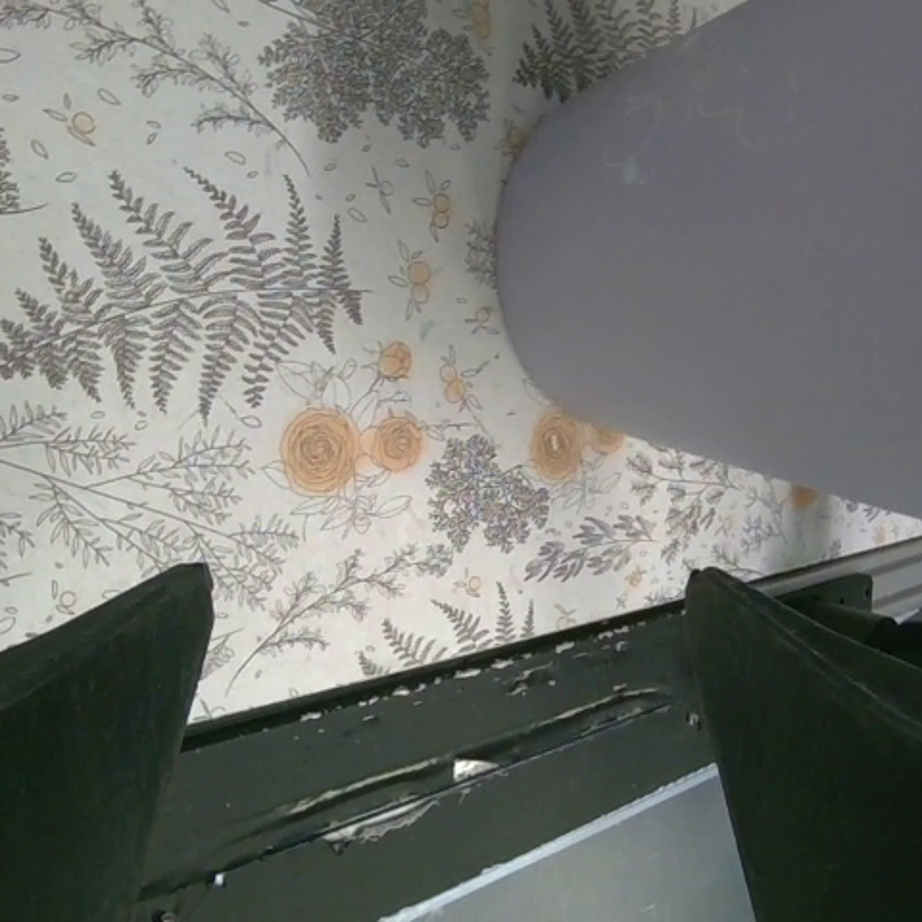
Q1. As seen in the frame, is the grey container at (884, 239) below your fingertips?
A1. No.

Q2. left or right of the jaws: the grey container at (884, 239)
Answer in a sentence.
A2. Relative to my fingers, the grey container at (884, 239) is on my right.

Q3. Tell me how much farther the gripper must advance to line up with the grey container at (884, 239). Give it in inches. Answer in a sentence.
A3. The axial distance from the jaws to the grey container at (884, 239) is 4.5 inches.

